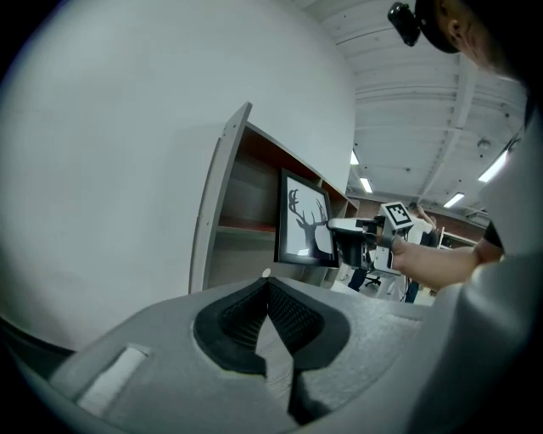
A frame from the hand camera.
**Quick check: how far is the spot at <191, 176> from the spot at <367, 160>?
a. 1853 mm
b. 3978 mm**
b.

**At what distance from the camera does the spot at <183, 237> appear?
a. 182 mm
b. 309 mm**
b.

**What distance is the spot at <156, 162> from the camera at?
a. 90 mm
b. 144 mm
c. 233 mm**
c.

